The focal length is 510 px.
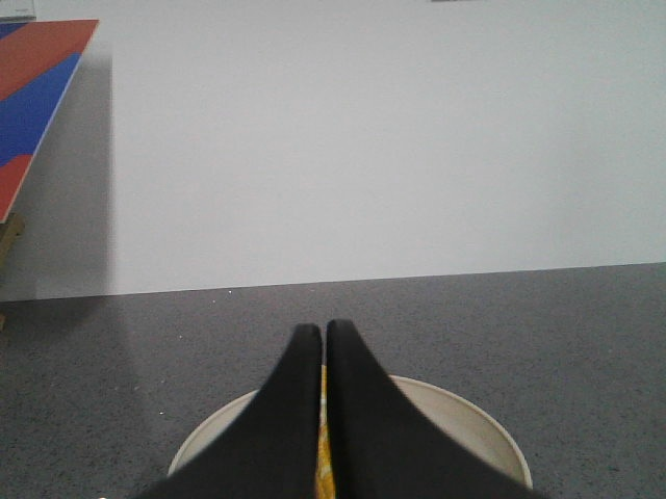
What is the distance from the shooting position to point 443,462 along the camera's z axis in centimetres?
6.1

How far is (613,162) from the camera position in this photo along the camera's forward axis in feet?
2.237

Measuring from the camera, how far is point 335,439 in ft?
0.271

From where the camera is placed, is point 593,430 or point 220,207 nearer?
point 593,430

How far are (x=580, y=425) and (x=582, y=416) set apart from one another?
0.013 m

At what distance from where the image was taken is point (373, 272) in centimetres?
70.2

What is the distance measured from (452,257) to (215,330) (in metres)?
0.336

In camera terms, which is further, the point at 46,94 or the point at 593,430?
the point at 46,94

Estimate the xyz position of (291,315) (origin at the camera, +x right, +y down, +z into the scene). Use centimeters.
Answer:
(-3.1, 9.8, 57.8)

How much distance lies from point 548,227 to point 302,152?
349mm

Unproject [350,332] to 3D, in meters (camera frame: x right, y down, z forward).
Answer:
(0.006, 0.021, 0.107)

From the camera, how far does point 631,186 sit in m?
0.690

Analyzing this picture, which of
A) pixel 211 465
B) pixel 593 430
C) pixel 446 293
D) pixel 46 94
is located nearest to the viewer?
pixel 211 465

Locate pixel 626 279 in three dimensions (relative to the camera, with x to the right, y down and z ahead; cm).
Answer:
(38.3, 6.2, 64.2)

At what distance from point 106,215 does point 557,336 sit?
54.9cm

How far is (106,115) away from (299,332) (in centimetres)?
61.9

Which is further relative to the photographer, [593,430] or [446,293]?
[446,293]

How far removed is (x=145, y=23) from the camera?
0.622m

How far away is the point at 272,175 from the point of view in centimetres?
66.9

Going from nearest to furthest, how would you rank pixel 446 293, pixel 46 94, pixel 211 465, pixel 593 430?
pixel 211 465
pixel 593 430
pixel 46 94
pixel 446 293

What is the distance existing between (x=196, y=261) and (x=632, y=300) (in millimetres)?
526

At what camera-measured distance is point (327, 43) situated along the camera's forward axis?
2.082 feet

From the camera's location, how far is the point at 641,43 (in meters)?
0.646
